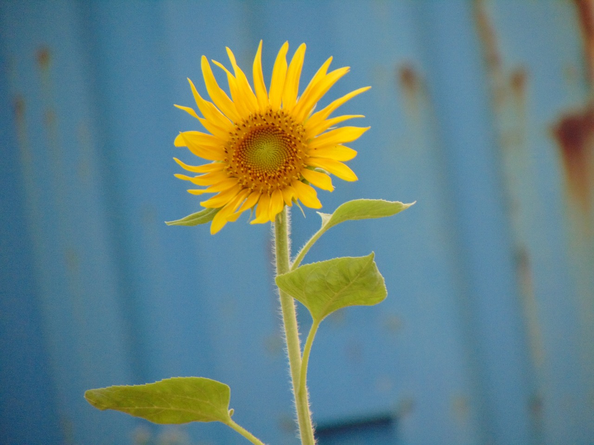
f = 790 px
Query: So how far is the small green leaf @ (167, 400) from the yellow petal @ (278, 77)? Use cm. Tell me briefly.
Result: That's roughly 23.4 cm.
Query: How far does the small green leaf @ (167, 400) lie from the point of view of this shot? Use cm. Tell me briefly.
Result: Around 54.3 cm.
